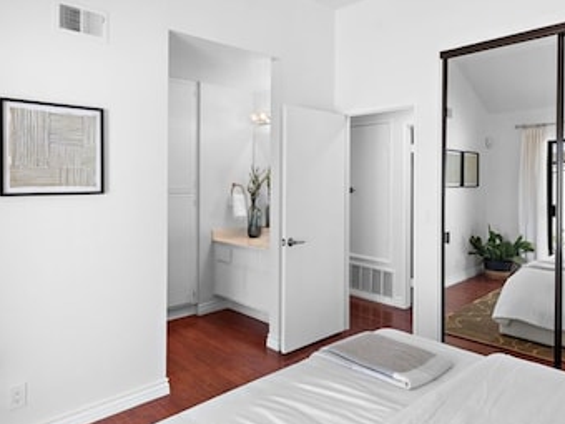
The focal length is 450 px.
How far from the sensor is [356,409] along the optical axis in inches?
65.7

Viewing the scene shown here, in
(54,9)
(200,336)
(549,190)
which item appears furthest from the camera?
(200,336)

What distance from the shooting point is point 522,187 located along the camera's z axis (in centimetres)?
290

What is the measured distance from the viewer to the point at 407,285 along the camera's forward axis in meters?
4.72

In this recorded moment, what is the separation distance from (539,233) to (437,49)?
4.81 ft

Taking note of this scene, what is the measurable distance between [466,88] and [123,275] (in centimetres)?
261

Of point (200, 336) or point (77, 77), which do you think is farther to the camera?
point (200, 336)

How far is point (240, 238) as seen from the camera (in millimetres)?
4498

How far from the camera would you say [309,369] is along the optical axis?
2002mm

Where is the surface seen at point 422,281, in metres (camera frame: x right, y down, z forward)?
(1.07, 0.52, 3.40)

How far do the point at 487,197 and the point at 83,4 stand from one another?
9.25 ft

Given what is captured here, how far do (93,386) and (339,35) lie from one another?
3.23 meters

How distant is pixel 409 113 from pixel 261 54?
72.3 inches

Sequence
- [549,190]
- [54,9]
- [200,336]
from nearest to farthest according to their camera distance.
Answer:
[54,9] → [549,190] → [200,336]

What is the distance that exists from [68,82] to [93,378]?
1669mm

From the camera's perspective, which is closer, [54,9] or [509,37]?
[54,9]

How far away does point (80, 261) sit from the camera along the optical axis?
8.48ft

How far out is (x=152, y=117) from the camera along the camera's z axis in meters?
2.78

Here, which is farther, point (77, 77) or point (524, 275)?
point (524, 275)

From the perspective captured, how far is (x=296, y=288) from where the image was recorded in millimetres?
3643

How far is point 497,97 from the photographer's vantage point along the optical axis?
296 cm

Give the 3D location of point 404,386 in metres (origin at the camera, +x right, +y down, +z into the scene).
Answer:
(0.49, 0.69, 1.83)

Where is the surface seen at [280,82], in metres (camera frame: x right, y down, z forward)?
(-0.01, -1.04, 3.53)
